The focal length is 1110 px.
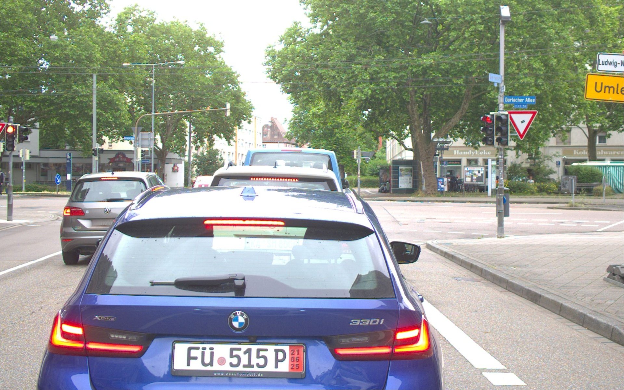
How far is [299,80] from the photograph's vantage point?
2845 inches

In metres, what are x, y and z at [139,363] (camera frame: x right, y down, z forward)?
(-0.67, 0.68, 4.40)

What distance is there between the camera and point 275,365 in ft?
14.4

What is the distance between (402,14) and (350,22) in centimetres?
808

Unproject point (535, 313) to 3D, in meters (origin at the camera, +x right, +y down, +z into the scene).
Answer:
(2.62, 1.41, 12.96)

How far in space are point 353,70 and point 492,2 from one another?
378 inches

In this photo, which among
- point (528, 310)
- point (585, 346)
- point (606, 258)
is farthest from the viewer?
point (606, 258)

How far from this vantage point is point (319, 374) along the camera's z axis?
4.36 m

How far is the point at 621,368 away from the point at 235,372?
5.65 meters

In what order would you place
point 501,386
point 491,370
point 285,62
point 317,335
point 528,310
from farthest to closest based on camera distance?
1. point 285,62
2. point 528,310
3. point 491,370
4. point 501,386
5. point 317,335

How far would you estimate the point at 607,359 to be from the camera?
31.5 ft

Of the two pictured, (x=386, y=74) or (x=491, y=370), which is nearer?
(x=491, y=370)

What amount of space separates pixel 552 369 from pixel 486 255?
37.6ft

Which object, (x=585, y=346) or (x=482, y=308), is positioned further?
(x=482, y=308)

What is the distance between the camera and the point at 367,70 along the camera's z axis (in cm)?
6837

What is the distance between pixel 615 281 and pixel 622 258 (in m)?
4.33

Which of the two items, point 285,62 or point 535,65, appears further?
point 285,62

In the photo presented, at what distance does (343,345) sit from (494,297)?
10414mm

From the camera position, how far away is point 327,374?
436cm

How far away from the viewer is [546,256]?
1971 cm

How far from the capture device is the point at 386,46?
6935 centimetres

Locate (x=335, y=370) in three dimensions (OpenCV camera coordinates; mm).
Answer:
(101, 701, 4371)

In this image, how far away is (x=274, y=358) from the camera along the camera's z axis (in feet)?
14.3
